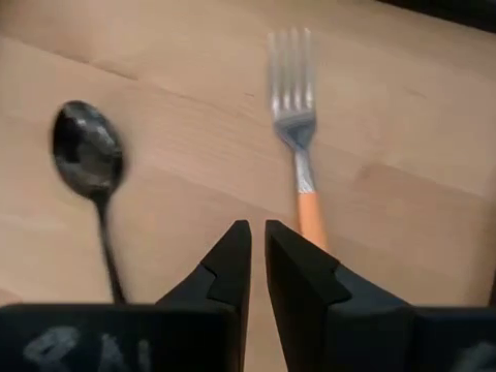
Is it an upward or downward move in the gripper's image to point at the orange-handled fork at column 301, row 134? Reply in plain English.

Go up to aim at the orange-handled fork at column 301, row 134.

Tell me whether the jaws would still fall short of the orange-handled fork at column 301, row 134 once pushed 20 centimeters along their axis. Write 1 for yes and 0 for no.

0

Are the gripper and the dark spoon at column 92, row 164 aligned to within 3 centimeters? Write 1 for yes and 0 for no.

0

